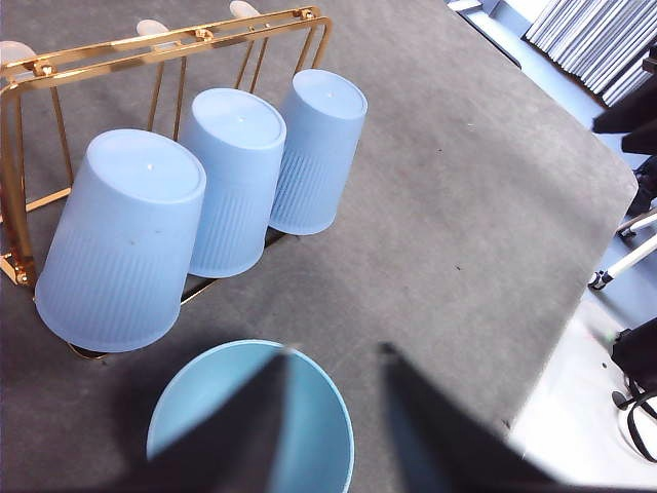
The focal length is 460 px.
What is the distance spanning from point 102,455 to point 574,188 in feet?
2.223

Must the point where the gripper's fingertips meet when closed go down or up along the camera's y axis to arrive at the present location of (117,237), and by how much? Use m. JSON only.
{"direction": "up", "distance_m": 0.034}

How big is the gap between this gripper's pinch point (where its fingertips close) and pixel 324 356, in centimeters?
26.3

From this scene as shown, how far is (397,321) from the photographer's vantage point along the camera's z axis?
428 millimetres

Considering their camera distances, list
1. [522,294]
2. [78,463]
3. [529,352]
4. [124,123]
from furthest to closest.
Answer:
1. [522,294]
2. [529,352]
3. [124,123]
4. [78,463]

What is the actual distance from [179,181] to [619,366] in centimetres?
49.5

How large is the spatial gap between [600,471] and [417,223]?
0.288 meters

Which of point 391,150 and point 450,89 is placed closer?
point 391,150

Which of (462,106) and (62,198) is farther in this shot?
(462,106)

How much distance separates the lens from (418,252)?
0.490 metres

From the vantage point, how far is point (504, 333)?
473 mm

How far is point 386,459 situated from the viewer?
1.153 feet

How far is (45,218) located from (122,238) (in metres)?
0.173

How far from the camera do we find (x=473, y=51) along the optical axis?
828 mm

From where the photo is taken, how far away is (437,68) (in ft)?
2.432

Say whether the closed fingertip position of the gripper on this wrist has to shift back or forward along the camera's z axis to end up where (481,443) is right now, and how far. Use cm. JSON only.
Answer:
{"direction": "back", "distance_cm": 4.7}

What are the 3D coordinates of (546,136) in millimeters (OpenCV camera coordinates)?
(339, -179, 756)

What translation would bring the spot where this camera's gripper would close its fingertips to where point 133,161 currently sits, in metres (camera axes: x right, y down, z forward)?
(-0.100, -0.071, 0.106)

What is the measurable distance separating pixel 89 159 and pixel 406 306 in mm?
304

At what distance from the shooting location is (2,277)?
0.319 metres

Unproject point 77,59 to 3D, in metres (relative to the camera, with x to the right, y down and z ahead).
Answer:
(-0.122, -0.089, 0.221)

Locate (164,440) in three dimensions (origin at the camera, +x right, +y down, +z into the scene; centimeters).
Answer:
(-9.8, 11.0, 26.8)

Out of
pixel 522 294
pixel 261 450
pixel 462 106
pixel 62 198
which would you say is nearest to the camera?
pixel 261 450

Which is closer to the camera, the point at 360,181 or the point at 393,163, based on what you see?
the point at 360,181

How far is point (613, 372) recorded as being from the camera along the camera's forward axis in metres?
0.498

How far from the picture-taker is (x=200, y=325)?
354 millimetres

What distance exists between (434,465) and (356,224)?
0.409m
